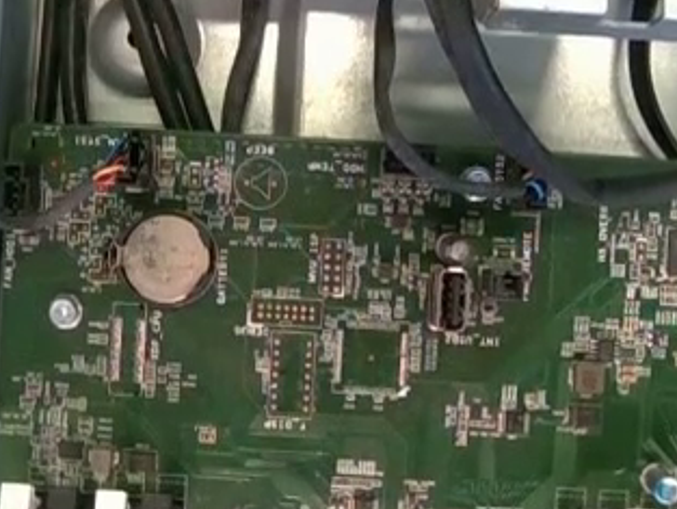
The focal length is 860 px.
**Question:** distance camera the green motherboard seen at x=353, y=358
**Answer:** ~20.3 cm.

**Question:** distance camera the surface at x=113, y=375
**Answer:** ~20.2 cm.

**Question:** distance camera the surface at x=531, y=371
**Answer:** ~20.4 cm.

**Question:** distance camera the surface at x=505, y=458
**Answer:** ~20.4 cm.

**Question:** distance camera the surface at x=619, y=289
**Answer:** ~20.4 cm.

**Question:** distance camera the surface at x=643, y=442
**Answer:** ~20.4 cm.

